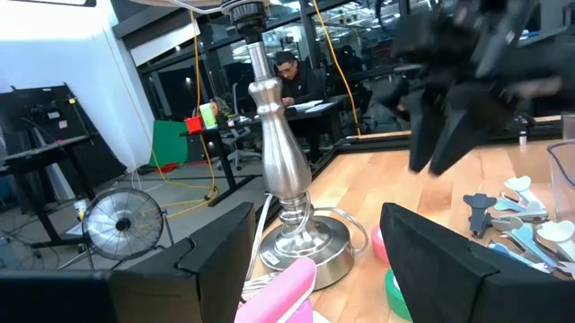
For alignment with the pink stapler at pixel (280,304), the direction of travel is left.
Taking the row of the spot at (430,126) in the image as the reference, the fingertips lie below it.
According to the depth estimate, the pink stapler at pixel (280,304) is 24.4 cm from the camera.
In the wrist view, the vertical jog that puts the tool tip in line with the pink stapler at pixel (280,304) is 13.9 cm down.
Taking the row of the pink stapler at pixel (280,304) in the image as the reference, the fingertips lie above it.
